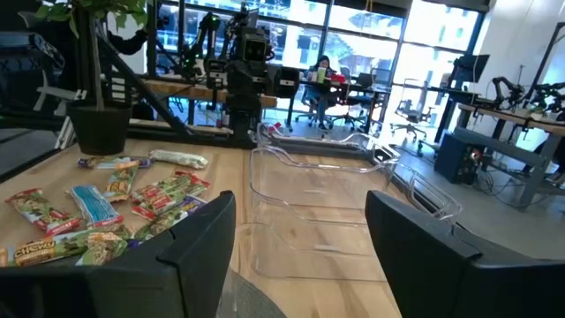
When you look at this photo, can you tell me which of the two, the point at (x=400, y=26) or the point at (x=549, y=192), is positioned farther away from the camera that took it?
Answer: The point at (x=400, y=26).
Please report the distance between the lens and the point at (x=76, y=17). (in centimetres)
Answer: 56.3 cm.
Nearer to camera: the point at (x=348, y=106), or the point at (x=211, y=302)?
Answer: The point at (x=211, y=302).
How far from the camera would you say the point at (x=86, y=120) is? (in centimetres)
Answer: 57.6 cm.
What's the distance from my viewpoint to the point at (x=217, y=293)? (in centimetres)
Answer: 8.4 cm.
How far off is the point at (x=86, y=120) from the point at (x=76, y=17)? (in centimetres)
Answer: 20.4 cm.
